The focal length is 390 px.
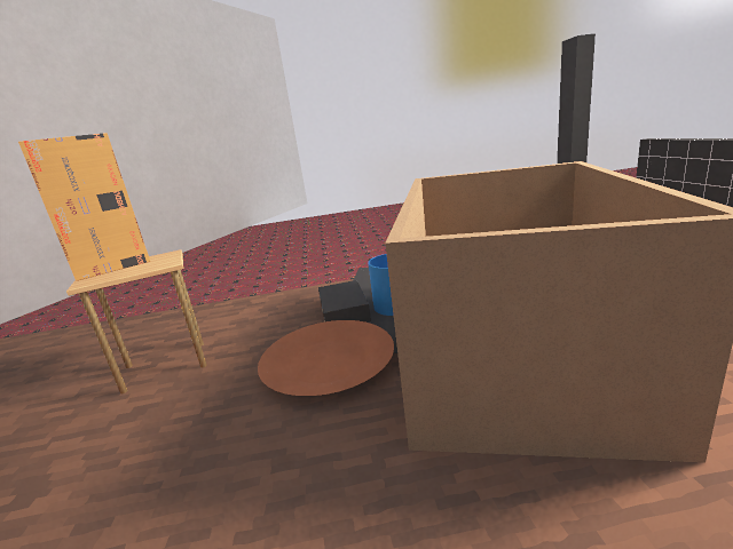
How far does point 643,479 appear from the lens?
1.100 ft

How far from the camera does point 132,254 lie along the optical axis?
56.2cm

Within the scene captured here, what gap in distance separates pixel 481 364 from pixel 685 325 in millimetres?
156

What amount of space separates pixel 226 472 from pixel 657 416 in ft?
1.33

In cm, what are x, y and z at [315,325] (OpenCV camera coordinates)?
(-8.5, 8.5, 64.9)

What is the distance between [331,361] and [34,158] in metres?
0.45

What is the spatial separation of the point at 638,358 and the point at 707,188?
0.65 meters

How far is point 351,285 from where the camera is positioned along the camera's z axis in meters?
0.75

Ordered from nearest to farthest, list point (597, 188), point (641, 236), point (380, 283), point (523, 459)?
point (641, 236)
point (523, 459)
point (597, 188)
point (380, 283)

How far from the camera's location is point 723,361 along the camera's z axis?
30.7cm

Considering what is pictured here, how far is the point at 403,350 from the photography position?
355 mm

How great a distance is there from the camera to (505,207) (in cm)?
64.9

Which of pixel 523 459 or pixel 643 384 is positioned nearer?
pixel 643 384

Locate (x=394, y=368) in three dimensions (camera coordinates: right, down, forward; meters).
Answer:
(0.038, 0.129, 0.534)

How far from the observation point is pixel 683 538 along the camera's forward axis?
0.944 ft

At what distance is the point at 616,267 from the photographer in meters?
0.29

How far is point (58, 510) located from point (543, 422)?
473mm

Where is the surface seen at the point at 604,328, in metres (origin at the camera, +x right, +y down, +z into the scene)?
(0.191, 0.044, 0.315)

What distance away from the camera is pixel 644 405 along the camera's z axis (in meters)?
0.33

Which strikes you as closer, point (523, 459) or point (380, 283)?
point (523, 459)

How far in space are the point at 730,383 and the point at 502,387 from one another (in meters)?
0.29

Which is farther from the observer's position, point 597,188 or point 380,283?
point 380,283

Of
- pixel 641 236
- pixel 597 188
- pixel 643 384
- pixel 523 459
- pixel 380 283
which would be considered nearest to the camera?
pixel 641 236
